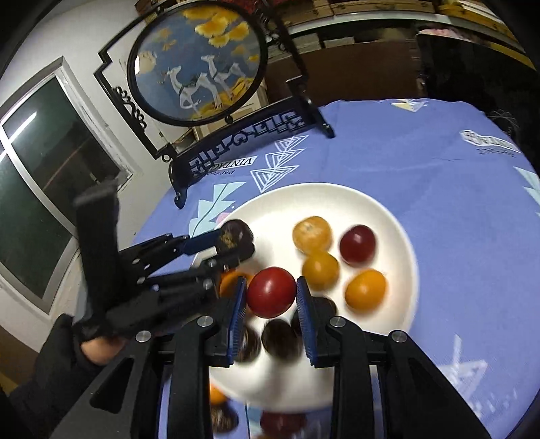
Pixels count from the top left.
depth reading for the red tomato @ (271, 292): 11 cm
farthest of the spot at (151, 320) and the spot at (214, 335): The spot at (151, 320)
the spot at (179, 311) camera range: 12 cm
measured depth of the spot at (168, 187): 134 cm
measured distance the red tomato @ (271, 292) to the spot at (193, 341): 6 cm
Euclidean distance the spot at (179, 311) to the spot at (168, 187): 144 cm
